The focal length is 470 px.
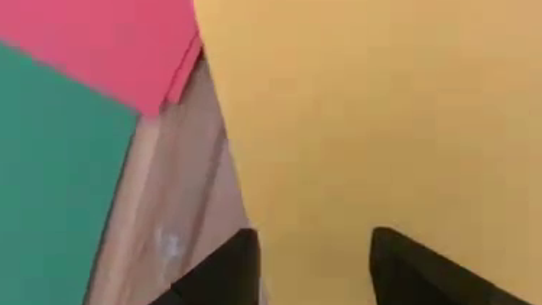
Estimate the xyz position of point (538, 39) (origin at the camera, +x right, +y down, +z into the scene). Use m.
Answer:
(0.064, -0.027, 0.111)

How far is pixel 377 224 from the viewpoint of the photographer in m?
0.117

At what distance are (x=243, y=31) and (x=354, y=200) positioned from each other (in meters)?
0.052

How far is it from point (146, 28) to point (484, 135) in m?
0.092

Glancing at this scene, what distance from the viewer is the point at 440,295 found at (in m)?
0.071

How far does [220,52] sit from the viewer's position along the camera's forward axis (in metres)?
0.123

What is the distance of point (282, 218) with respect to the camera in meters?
0.121

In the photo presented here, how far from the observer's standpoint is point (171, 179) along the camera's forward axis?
0.127 m

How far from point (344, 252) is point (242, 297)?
0.050 m

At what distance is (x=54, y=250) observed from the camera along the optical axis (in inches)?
5.19

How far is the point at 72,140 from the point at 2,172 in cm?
2.4

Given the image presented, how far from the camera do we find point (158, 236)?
127 mm

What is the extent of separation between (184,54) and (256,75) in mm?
21

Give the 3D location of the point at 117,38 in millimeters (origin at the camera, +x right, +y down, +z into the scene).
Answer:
(-42, -31, 130)

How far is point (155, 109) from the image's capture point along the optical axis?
0.128 metres

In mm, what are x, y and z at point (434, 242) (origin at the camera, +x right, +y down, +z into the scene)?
(41, 22, 115)

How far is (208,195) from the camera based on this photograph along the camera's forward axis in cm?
12.5

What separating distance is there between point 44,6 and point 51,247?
0.223ft
